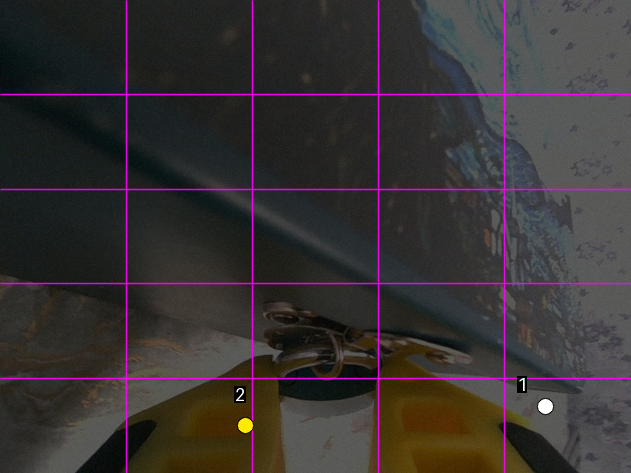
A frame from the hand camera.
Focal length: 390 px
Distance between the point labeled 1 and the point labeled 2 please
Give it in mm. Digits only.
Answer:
464
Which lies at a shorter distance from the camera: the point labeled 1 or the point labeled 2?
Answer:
point labeled 2
